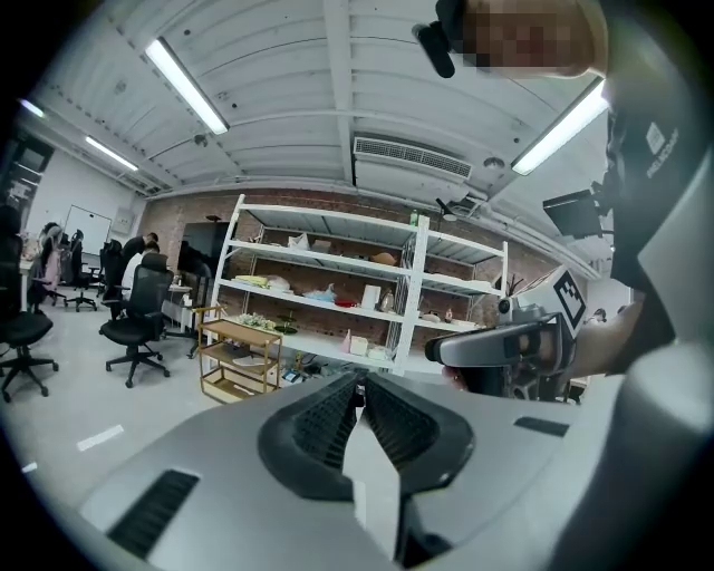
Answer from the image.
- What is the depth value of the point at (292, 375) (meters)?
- 1.50 m.
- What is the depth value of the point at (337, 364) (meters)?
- 1.88 m.
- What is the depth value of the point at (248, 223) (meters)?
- 2.12 m.
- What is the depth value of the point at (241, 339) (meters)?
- 1.01 m.
